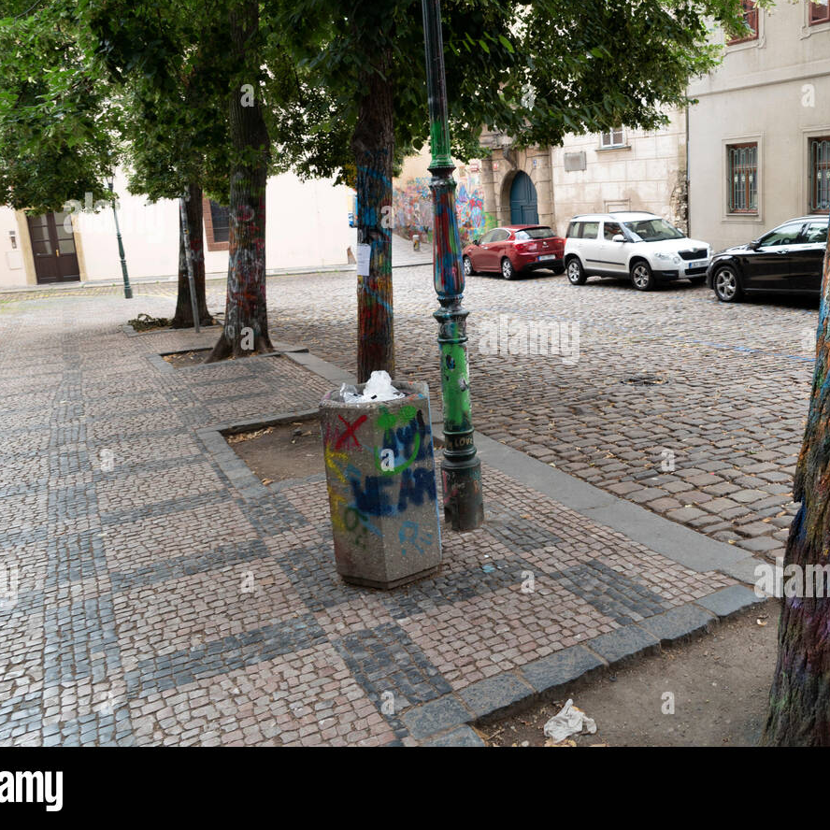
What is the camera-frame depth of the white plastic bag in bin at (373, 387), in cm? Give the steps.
Edge pixels: (339, 391), (404, 395)
True size across the line of sight ≈ 36.9 cm
Apparent size = √((404 - 339)² + (395 - 391)²) = 65 px
Focal length ≈ 840 px
Depth = focal length · true size / apparent size = 840 · 36.9 / 65 = 476.9 cm
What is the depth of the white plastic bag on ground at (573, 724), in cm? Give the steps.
Edge pixels: (579, 709), (545, 744)
True size across the line of sight ≈ 20.1 cm
Apparent size = √((579 - 545)² + (744 - 709)²) = 49 px
Depth = focal length · true size / apparent size = 840 · 20.1 / 49 = 344.6 cm
